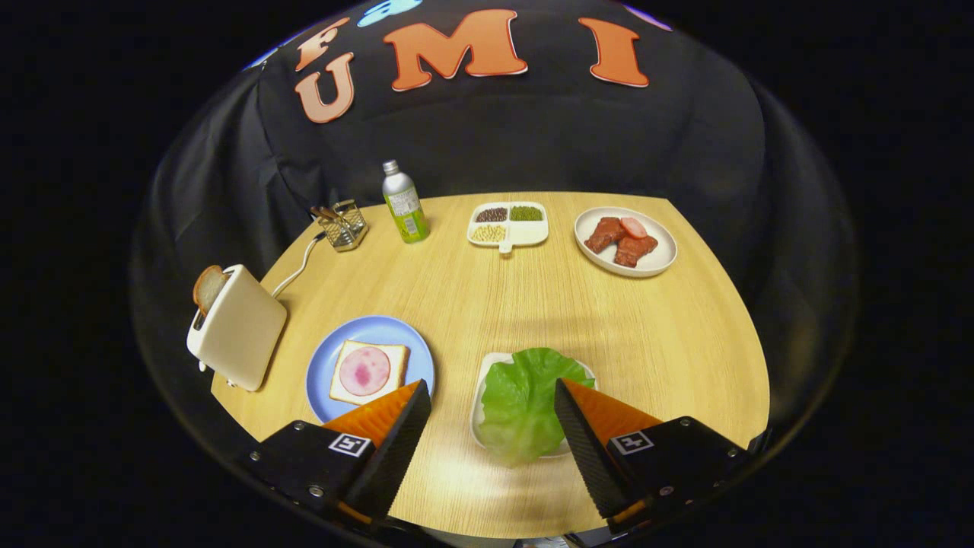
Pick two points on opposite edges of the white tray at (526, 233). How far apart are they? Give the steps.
True span ≈ 16.0 cm
Opposite edges: (468, 227), (548, 227)
Span in the image = 548 - 468 = 80 px
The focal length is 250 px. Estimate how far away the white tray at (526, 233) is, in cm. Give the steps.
Distance from the camera = focal length × true span / span in the image = 250 × 16.0 / 80 = 50.0 cm
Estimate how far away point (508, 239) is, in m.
0.452
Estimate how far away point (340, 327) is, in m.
0.317
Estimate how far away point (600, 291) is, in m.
0.355
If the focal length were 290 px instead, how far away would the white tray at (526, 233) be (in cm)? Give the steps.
Distance from the camera = focal length × true span / span in the image = 290 × 16.0 / 80 = 58.0 cm
